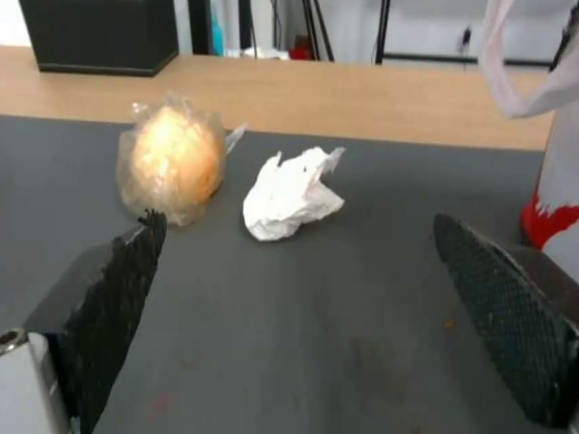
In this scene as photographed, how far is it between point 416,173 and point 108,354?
0.32 m

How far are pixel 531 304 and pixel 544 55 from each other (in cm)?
330.2

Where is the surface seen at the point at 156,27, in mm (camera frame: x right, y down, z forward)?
(-212, -227, 520)

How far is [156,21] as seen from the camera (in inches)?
20.42

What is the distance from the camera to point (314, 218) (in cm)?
26.3

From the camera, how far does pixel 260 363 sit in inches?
7.46

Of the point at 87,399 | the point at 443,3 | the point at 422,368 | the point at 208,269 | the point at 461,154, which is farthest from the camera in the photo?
the point at 443,3

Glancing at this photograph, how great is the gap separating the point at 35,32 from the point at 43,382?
1.989 ft

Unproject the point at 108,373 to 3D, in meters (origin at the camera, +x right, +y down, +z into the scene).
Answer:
(-0.048, 0.031, 0.085)

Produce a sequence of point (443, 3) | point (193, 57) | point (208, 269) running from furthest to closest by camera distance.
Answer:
point (443, 3)
point (193, 57)
point (208, 269)

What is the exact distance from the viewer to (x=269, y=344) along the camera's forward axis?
198mm

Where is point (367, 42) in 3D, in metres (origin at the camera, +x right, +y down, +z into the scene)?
(0.614, -1.040, 2.653)

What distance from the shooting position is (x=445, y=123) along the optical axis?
453 mm

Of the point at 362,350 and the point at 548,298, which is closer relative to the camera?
the point at 548,298

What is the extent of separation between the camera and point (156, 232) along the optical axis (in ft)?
0.39

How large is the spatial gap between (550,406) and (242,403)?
0.442ft

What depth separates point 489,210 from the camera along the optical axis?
0.30 m

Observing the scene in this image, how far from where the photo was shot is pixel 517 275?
0.292 ft

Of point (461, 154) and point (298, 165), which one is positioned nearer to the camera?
point (298, 165)

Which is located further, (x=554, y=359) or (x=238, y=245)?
(x=238, y=245)

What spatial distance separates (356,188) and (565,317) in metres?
0.25

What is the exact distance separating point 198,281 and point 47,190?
18.3 centimetres

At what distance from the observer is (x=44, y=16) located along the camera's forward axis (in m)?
0.49
